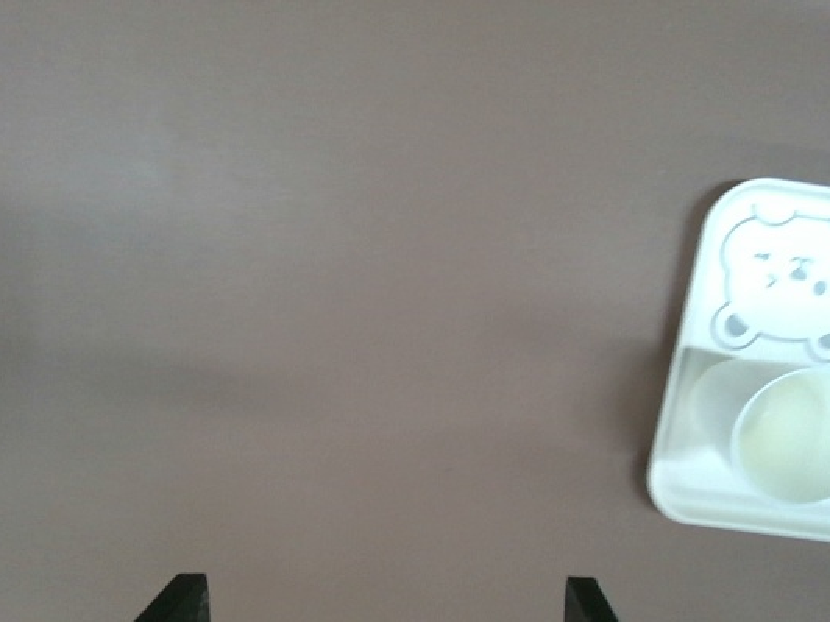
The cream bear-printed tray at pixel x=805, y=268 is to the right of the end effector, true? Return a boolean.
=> True
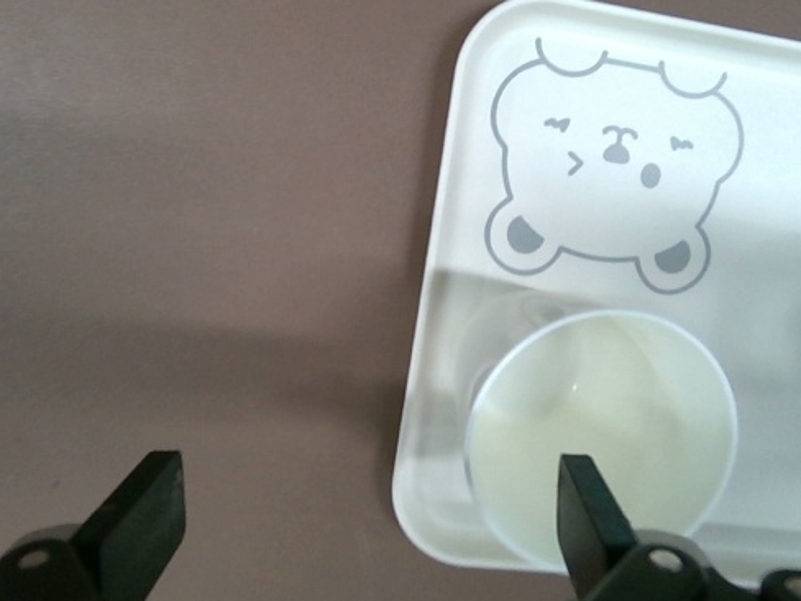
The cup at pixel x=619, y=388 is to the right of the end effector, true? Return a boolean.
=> True
